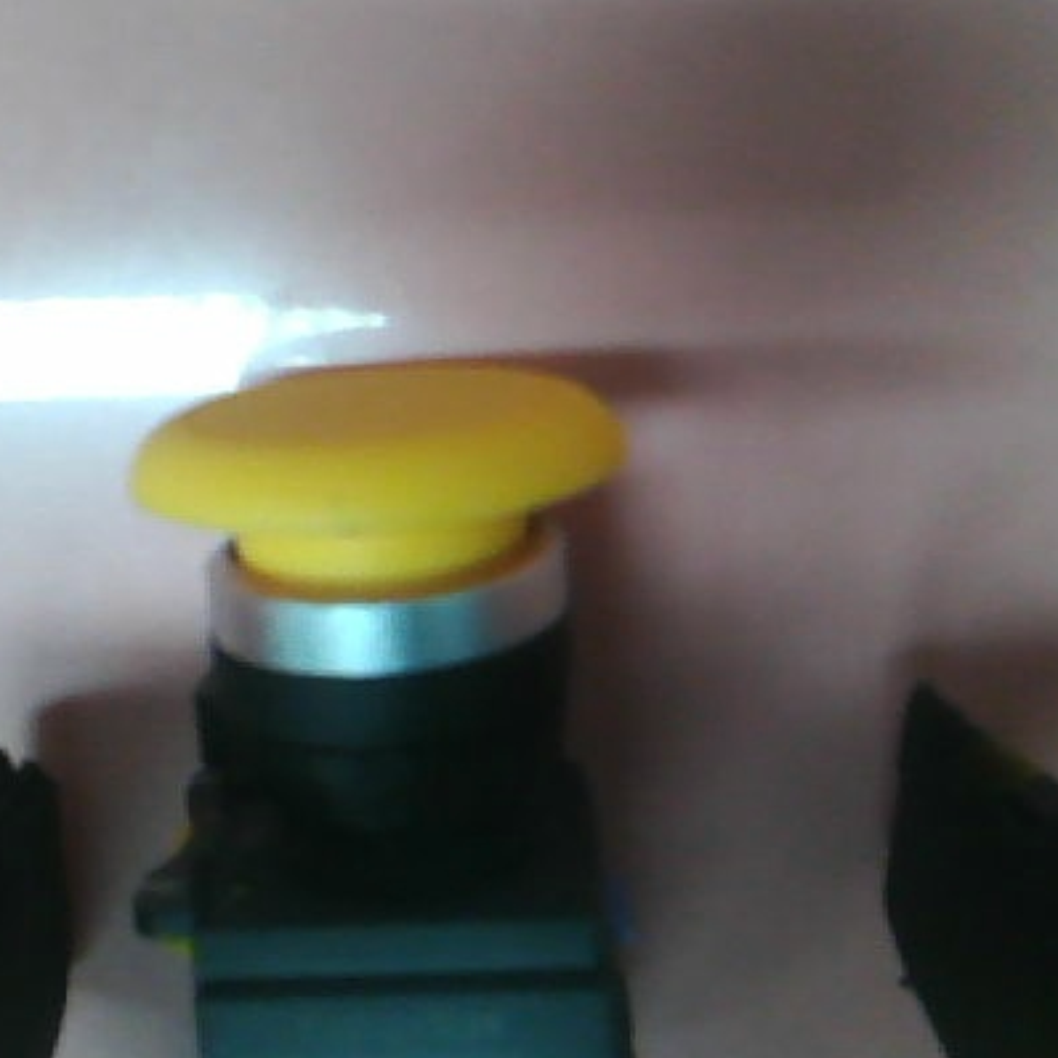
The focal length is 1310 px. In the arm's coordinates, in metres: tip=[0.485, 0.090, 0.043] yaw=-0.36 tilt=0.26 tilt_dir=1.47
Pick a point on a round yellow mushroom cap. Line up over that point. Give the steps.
Round yellow mushroom cap: at (362, 479)
Going straight down, the gripper lands at: (474, 836)
Offset right in the picture ≈ -0.005 m
Offset up in the picture ≈ 0.034 m
Picture right, in the arm's axes = (cos(yaw), sin(yaw)) = (cos(-0.36), sin(-0.36)) = (0.936, -0.352)
Picture up, in the arm's axes = (-sin(yaw), cos(yaw)) = (0.352, 0.936)
Move = offset right × picture right + offset up × picture up = -0.005 × (0.936, -0.352) + 0.034 × (0.352, 0.936) = (0.007, 0.034) m
New position = tip + move = (0.485, 0.090) + (0.007, 0.034) = (0.492, 0.124) m
Distance to move = √(0.007² + 0.034²) = 0.035 m
Lined up already (within 0.02 m)? 0.035 ≥ 0.02, so no
